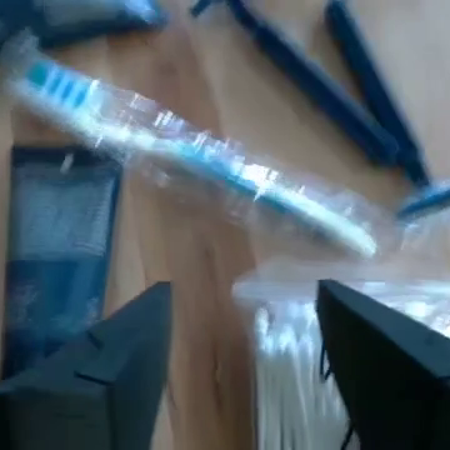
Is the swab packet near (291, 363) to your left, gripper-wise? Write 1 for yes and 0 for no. 0
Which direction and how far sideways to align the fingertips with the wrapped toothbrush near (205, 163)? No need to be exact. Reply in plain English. The TCP must translate sideways to align with the wrapped toothbrush near (205, 163), by 14 millimeters left.
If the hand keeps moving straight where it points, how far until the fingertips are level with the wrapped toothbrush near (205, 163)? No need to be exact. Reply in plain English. Measured along the approach axis, the fingertips are short of the wrapped toothbrush near (205, 163) by 66 millimeters.
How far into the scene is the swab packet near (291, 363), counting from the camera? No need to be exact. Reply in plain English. The swab packet near (291, 363) has a depth from the camera of 135 millimeters.
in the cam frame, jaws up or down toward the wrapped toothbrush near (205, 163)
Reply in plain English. In the camera picture, the vertical way to aim at the wrapped toothbrush near (205, 163) is up.
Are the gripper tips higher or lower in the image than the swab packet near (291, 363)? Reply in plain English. In the image, the gripper tips appear higher than the swab packet near (291, 363).
